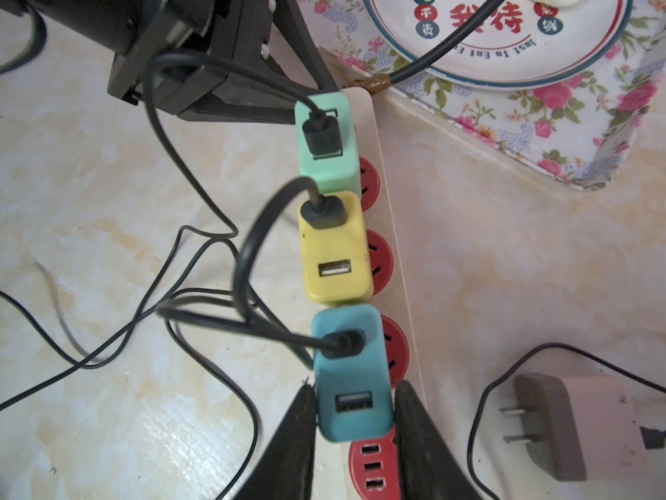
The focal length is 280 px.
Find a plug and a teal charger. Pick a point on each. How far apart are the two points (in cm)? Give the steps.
Plug: at (582, 436), depth ≈ 13.4 cm
Teal charger: at (352, 381), depth ≈ 9.1 cm
Difference across the image ≈ 11.9 cm
Depth difference = 13.4 − 9.1 = 4.3 cm
Straight-line distance = √(difference across the image² + depth difference²) = √(11.9² + 4.3²) = 12.7 cm
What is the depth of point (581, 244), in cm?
18.7
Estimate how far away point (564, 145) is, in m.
0.203
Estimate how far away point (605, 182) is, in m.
0.179
